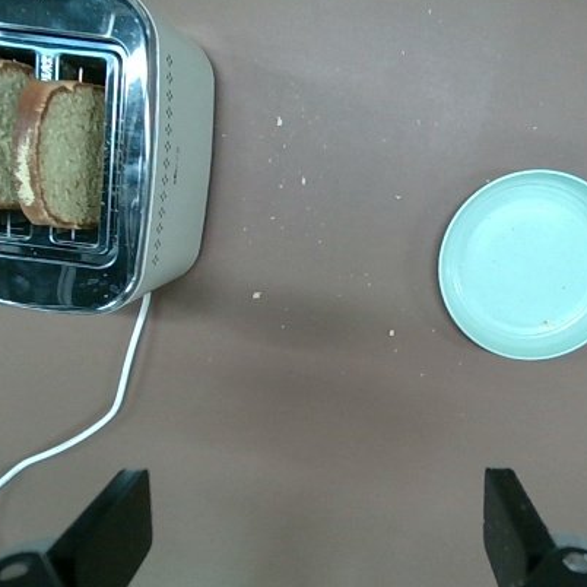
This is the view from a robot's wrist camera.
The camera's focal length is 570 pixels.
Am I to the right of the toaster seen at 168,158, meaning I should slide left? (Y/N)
Y

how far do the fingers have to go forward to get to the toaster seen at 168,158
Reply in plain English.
Looks like 11.7in.

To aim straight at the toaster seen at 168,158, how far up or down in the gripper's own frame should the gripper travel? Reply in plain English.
Moving 4.8in up aligns it.

